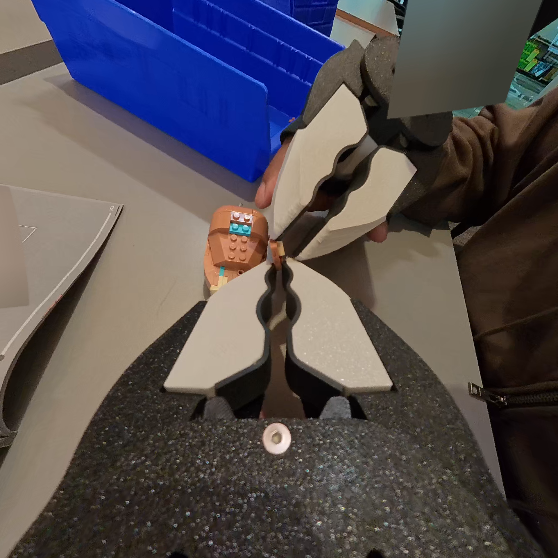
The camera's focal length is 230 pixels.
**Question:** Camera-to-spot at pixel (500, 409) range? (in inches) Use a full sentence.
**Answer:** The z-distance from the camera to the spot at pixel (500, 409) is 8.1in.

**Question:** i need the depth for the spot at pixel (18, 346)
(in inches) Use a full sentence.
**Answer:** The distance from the camera to the spot at pixel (18, 346) is 4.8in.

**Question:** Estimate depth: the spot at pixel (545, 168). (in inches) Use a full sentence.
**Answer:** The distance between the lens and the spot at pixel (545, 168) is 9.6in.

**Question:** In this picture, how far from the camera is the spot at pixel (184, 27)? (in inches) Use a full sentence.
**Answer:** The camera is separated from the spot at pixel (184, 27) by 14.3in.

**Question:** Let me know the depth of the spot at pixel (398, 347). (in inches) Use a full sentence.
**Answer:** The depth of the spot at pixel (398, 347) is 3.0in.

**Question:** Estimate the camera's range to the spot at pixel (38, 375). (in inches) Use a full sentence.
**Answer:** The estimated depth of the spot at pixel (38, 375) from the camera is 5.6in.

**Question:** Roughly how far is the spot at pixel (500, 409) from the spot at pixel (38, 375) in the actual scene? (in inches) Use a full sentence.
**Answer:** The 3D distance between the spot at pixel (500, 409) and the spot at pixel (38, 375) comes to 13.8in.

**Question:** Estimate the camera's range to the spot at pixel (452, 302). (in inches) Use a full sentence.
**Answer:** From the look of it, the spot at pixel (452, 302) is 10.4in from the camera.

